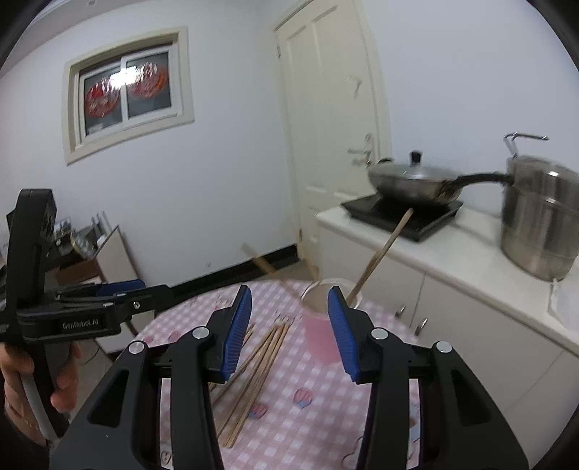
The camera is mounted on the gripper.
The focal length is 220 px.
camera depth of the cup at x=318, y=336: 28 cm
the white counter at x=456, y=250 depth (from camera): 41 cm
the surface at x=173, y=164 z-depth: 135 cm
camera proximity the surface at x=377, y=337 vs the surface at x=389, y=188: the surface at x=377, y=337
